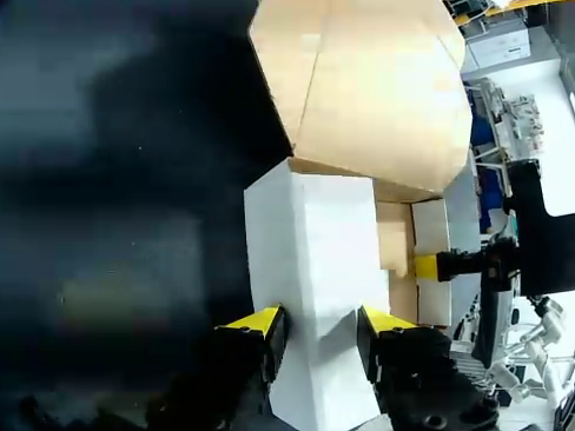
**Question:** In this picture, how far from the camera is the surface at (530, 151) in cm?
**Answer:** 259.9

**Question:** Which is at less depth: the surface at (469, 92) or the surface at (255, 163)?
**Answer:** surface at (255, 163)

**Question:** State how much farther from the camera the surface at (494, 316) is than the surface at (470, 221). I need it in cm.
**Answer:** 39.1

